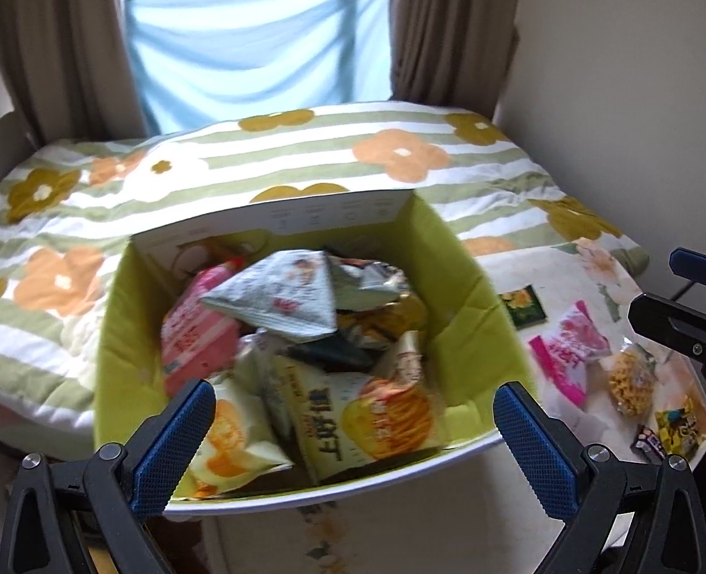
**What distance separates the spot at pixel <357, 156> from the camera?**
90.1 cm.

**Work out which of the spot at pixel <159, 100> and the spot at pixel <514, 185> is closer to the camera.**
The spot at pixel <514, 185>.

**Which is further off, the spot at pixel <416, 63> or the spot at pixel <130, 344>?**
The spot at pixel <416, 63>.

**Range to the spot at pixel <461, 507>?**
24.7 cm.

